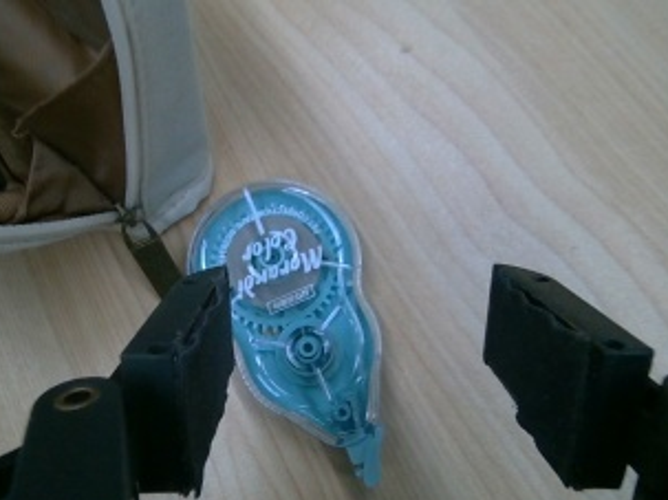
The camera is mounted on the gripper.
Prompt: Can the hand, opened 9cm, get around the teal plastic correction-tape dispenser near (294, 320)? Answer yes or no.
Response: Yes.

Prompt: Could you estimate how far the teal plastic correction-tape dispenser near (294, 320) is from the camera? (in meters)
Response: Approximately 0.138m.

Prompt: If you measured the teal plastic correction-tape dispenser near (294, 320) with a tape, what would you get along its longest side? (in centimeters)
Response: 9.0cm.

